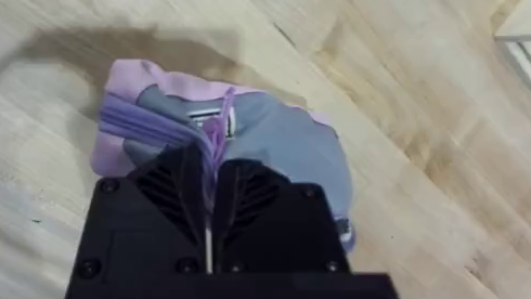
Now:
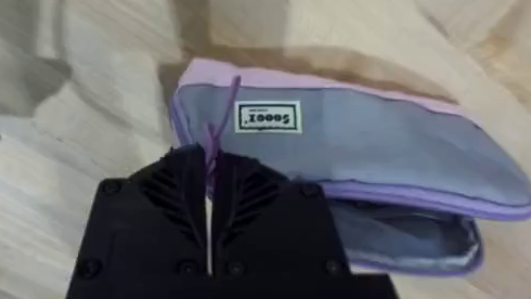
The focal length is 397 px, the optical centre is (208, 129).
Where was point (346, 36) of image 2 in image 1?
[220, 40]
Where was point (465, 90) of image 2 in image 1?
[313, 90]
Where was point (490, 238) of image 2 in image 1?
[355, 229]
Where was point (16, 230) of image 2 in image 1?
out of view
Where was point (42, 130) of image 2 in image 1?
out of view
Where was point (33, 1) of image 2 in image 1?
out of view
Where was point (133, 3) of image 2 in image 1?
out of view
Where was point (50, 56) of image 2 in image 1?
out of view
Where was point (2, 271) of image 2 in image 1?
out of view
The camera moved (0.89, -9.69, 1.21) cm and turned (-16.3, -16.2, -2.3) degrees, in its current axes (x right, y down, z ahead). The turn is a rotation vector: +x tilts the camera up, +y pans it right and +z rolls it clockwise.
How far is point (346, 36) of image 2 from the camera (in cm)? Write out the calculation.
Match in image 1: (220, 40)
Lens distortion: small
Without the rotation = (220, 40) rotated by (16.3, 16.2, 2.3) degrees = (353, -97)
Shift in y = -97 - 36 = -133 px
Pixels from centre = -97 - 129 = -226 px
Depth = (focal length * move down - pixels from centre * move ahead) / shift = (397 * (-9.69) - (-226) * 1.21) / (-133) = (-3846.93 - (-273.46)) / (-133) = -3573.47 / (-133) = 26.9 cm
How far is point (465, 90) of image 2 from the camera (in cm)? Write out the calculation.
Match in image 1: (313, 90)
Lens distortion: small
Without the rotation = (313, 90) rotated by (16.3, 16.2, 2.3) degrees = (466, -38)
Shift in y = -38 - 90 = -128 px
Pixels from centre = -38 - 129 = -167 px
Depth = (focal length * move down - pixels from centre * move ahead) / shift = (397 * (-9.69) - (-167) * 1.21) / (-128) = (-3846.93 - (-202.07)) / (-128) = -3644.86 / (-128) = 28.5 cm
